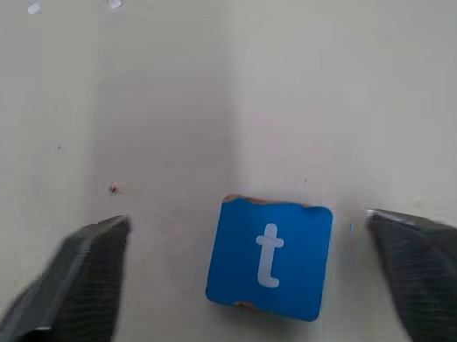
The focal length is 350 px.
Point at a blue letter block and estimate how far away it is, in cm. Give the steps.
Pixel: (270, 259)
Endpoints: (213, 250), (325, 265)
Span in pixels = sqrt((325 - 213)**2 + (265 - 250)**2) = 113 px
True span ~ 3.0 cm
Depth = focal length * true span / span in pixels = 350 * 3.0 / 113 = 9.3 cm
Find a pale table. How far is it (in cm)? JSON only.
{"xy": [193, 87], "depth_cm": 12.5}
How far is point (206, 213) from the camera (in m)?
0.11
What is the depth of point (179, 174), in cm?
11.7
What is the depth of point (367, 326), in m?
0.09
